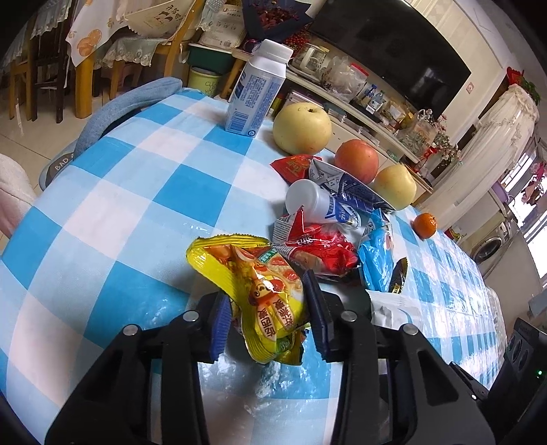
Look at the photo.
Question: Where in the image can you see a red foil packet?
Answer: (317, 249)

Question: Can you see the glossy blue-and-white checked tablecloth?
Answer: Yes.

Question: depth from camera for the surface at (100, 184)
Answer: 0.132 meters.

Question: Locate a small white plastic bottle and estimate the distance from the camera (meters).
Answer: (315, 202), 0.162 meters

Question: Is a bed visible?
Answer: No.

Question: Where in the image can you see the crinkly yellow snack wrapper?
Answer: (256, 284)

